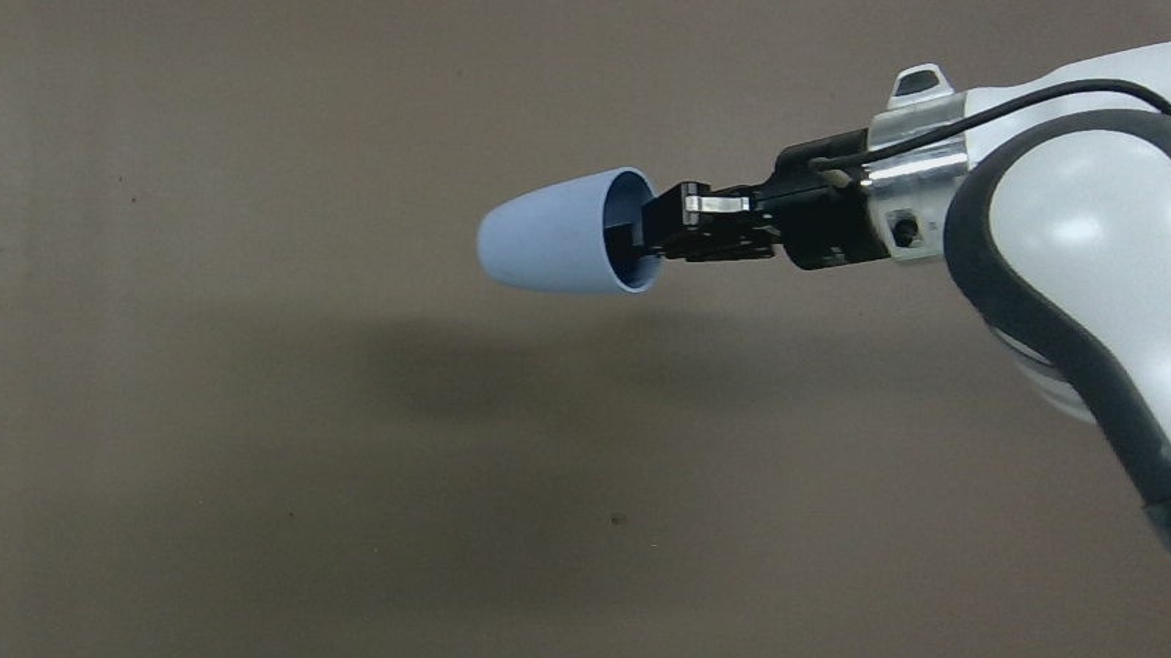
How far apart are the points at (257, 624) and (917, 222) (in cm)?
62.2
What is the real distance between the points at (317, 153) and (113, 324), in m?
0.242
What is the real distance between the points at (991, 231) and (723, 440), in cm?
50.8
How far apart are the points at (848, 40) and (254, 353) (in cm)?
62.3
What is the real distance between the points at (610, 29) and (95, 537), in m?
0.658
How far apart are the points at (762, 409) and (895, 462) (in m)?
0.128
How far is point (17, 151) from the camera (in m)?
0.852
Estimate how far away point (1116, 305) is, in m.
0.331
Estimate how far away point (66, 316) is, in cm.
84.8
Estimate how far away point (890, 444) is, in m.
0.843
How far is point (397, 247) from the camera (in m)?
0.852
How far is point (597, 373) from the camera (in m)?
0.846
